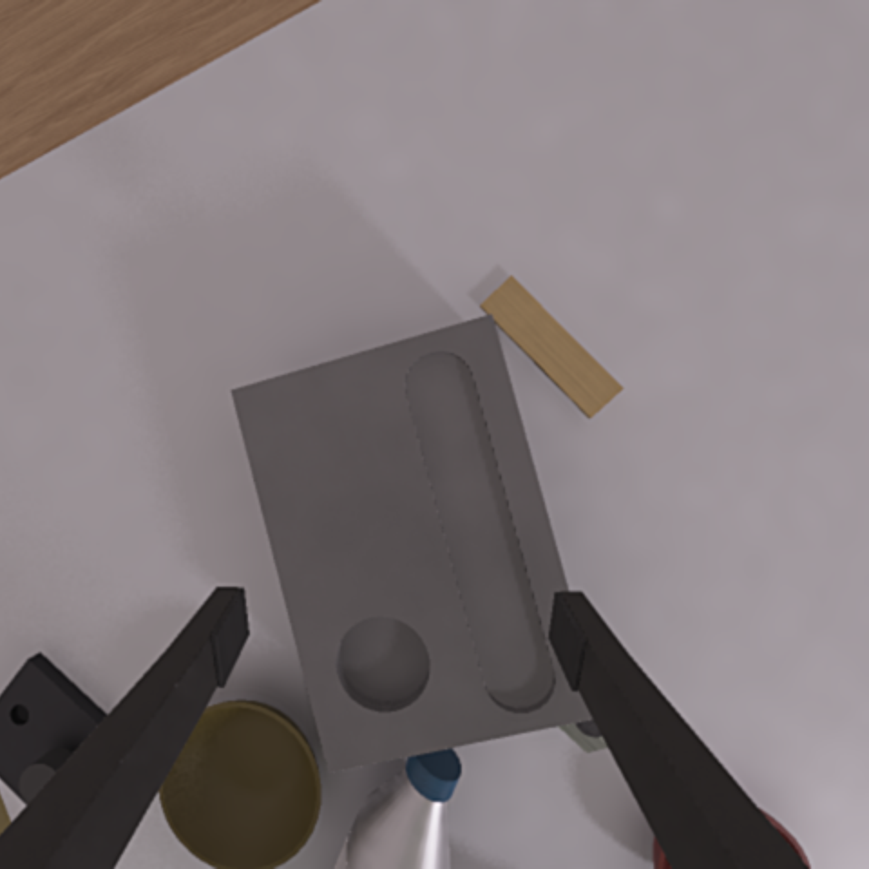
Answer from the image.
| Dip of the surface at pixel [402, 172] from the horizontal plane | 0 degrees |
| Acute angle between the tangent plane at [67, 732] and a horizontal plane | 0 degrees |
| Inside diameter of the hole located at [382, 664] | 0.050 meters |
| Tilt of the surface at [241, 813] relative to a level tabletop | 41 degrees |
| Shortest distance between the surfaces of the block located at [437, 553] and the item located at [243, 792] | 0.021 meters |
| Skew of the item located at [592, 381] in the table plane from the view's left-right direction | 47 degrees |
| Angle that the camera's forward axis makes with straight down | 1 degree |
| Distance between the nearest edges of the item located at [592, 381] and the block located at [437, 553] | 0.013 meters |
